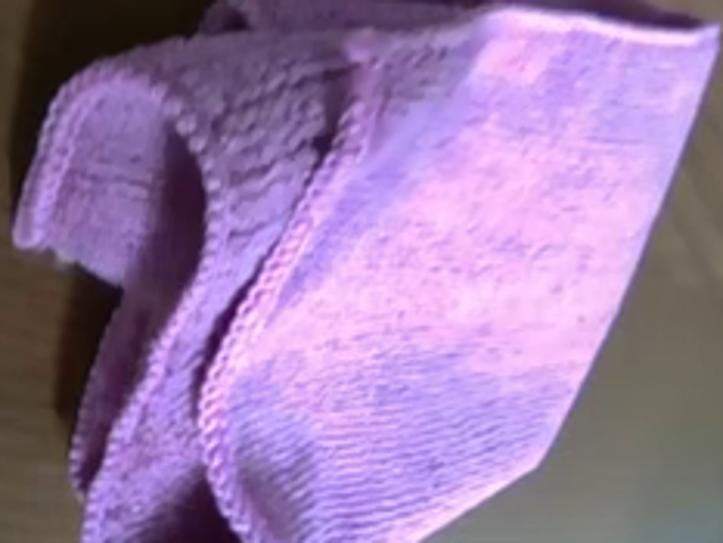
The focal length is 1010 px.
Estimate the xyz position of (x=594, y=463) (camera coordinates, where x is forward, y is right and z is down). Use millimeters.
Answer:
(390, 87, 71)

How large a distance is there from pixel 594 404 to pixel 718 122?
110 millimetres

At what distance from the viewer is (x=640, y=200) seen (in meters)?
0.22

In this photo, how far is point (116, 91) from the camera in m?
0.13

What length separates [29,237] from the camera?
0.500 feet

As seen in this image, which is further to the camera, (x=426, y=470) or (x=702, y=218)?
(x=702, y=218)

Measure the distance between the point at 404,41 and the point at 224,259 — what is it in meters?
0.04

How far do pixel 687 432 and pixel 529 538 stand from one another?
0.424 ft

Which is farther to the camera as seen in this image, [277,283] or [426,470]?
[426,470]

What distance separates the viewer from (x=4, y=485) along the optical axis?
0.581 ft

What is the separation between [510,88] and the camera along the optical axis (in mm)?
168

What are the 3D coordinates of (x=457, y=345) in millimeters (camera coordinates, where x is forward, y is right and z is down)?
(203, 19, 14)

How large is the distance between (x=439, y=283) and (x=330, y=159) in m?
0.05

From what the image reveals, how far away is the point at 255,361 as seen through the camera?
15.5 cm

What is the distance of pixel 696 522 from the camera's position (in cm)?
52.6

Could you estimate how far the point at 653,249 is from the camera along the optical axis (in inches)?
14.04

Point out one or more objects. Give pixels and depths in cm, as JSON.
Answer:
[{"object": "cloth", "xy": [380, 271], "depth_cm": 16.9}]

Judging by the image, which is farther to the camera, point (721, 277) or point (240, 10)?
point (721, 277)
